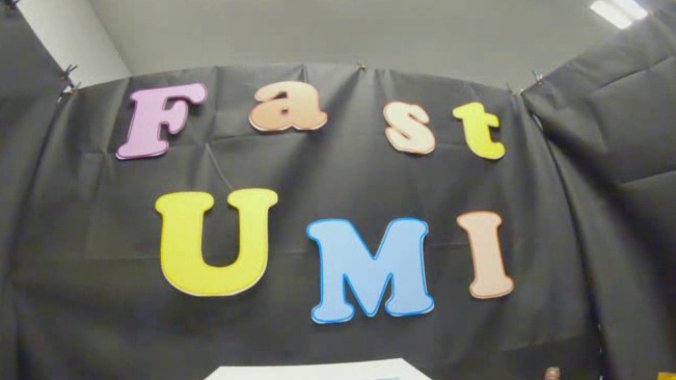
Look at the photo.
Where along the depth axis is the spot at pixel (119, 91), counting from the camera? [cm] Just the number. 108.6
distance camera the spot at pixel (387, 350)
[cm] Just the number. 80.6
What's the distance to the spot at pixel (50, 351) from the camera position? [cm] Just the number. 55.5
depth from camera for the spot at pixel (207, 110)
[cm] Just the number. 111.5
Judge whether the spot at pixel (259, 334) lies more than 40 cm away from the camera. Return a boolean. true
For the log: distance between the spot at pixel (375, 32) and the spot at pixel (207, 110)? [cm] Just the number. 194.9
